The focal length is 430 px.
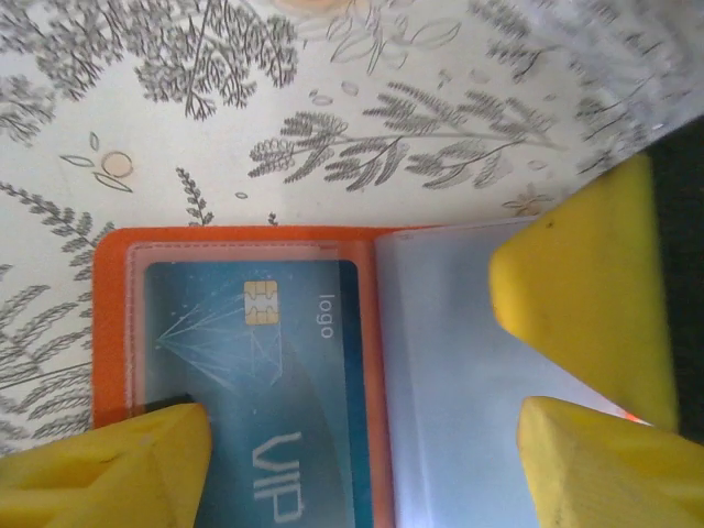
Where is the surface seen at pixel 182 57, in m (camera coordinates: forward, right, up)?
(0.124, -0.051, 0.060)

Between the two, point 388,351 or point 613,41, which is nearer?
point 388,351

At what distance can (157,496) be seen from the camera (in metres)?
0.073

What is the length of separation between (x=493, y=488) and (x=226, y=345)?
8.4cm

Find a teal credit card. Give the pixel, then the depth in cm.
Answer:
[254, 364], 10.1 cm

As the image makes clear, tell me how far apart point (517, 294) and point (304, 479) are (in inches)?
2.60

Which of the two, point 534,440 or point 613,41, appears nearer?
point 534,440

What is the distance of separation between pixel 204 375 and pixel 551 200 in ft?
0.414

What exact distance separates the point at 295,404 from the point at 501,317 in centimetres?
5.3

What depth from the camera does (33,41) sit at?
0.114 meters

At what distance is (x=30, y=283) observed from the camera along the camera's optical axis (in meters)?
0.107

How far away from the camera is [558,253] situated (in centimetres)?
6.6

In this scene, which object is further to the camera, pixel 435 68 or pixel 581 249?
pixel 435 68

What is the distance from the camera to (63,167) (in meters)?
0.112

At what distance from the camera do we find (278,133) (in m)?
0.128

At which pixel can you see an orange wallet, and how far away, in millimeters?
(111, 319), 100 millimeters

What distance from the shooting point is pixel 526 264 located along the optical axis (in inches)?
2.90

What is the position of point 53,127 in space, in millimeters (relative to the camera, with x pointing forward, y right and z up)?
(113, -80, 37)

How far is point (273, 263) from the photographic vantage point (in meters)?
0.108
